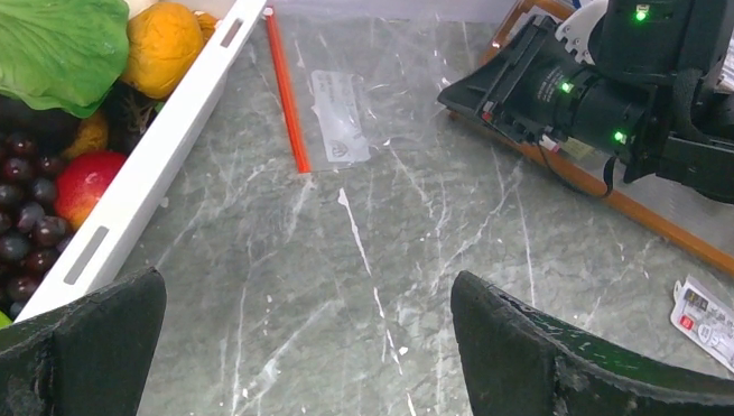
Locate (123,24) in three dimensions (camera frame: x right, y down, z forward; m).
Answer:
(-0.172, -0.130, 0.331)

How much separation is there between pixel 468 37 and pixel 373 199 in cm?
34.6

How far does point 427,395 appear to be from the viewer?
1.386 ft

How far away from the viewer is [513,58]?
17.31 inches

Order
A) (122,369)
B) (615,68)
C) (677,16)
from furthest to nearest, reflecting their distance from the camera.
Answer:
(615,68) > (677,16) > (122,369)

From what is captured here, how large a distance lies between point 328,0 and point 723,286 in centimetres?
60.3

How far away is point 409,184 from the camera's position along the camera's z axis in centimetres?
54.2

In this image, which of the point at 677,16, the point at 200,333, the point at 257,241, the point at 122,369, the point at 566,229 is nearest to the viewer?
the point at 122,369

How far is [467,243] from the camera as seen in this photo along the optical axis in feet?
1.721

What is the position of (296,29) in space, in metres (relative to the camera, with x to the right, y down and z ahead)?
(-0.091, -0.228, 0.619)

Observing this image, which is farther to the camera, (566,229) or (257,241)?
(566,229)

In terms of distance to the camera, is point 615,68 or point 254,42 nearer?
point 615,68

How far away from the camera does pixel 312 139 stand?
53.1 cm

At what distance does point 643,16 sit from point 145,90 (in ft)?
1.185

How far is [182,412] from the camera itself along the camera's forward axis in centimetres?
35.2

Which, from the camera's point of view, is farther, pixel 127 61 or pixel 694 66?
pixel 127 61

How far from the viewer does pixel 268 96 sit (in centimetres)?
54.4

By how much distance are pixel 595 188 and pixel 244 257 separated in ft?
1.389

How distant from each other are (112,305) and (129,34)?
0.334 meters

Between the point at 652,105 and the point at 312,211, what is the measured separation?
0.294m

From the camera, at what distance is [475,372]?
126 mm

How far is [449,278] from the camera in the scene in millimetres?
494

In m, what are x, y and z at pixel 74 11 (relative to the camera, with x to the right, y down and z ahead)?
(-0.193, -0.130, 0.304)
